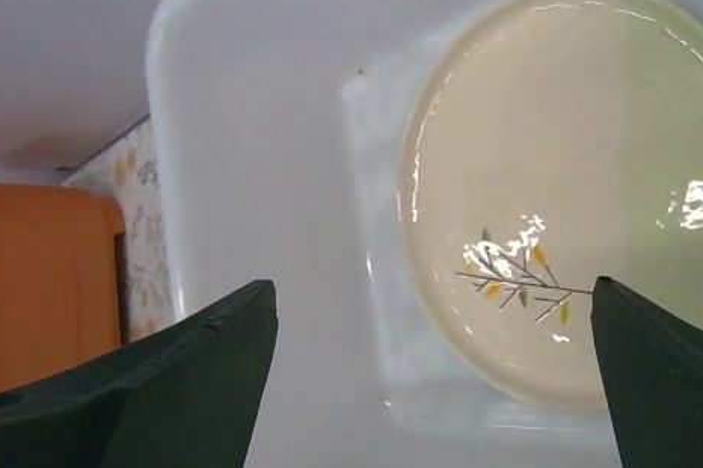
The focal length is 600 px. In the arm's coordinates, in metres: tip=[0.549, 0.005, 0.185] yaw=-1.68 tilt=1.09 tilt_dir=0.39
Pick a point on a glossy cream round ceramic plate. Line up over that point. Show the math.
Glossy cream round ceramic plate: at (587, 142)
Spot straight below the gripper: (678, 263)
Offset right in the image ≈ -0.045 m
Offset up in the image ≈ 0.058 m
Image right, in the arm's axes = (cos(yaw), sin(yaw)) = (cos(-1.68), sin(-1.68)) = (-0.109, -0.994)
Image up, in the arm's axes = (-sin(yaw), cos(yaw)) = (0.994, -0.109)
Move = offset right * image right + offset up * image up = -0.045 * (-0.109, -0.994) + 0.058 * (0.994, -0.109) = (0.063, 0.038) m
New position = tip + move = (0.549, 0.005) + (0.063, 0.038) = (0.612, 0.043) m
Distance to move = sqrt(0.063^2 + 0.038^2) = 0.074 m
Lined up already (within 0.02 m)? 0.074 >= 0.02, so no
